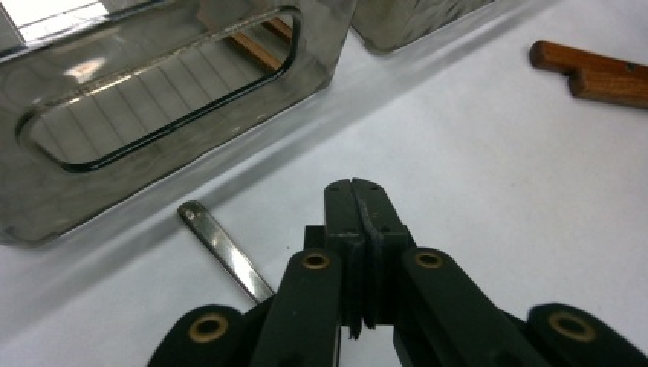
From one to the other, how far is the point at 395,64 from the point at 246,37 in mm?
81

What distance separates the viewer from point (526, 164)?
175 mm

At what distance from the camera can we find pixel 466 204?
159mm

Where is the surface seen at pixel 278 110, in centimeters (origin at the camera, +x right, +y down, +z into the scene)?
(-2.1, -3.4, 15.5)

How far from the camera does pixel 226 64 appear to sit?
161 millimetres

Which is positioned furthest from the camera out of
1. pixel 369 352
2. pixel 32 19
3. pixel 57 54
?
pixel 32 19

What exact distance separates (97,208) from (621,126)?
27.9 cm

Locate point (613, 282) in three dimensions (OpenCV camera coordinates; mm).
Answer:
(139, 47, 157)

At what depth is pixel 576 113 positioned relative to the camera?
0.644 ft

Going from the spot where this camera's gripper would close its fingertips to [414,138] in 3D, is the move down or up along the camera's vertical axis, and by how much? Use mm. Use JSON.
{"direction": "up", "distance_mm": 30}

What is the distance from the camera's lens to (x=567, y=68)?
0.20 meters

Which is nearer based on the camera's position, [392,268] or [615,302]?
[392,268]

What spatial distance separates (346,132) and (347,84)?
29 millimetres

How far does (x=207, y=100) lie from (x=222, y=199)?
0.05m

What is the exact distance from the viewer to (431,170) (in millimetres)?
163

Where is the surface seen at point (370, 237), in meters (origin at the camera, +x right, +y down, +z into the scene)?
(0.010, 0.012, 0.071)

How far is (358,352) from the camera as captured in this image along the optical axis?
123 mm

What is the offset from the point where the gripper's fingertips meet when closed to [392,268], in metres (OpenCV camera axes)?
(0.005, 0.011, -0.042)

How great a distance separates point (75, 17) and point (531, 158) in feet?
0.78

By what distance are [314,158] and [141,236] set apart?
7.8cm

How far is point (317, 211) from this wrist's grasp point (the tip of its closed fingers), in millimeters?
33

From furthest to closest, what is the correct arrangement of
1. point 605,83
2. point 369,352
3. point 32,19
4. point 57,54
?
point 605,83
point 32,19
point 369,352
point 57,54

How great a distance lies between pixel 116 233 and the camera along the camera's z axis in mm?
125

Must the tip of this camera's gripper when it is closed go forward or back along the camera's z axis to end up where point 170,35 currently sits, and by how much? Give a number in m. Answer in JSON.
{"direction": "back", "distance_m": 0.032}

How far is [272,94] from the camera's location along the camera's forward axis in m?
0.14

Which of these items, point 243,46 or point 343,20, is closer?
point 343,20

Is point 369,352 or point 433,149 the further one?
point 433,149
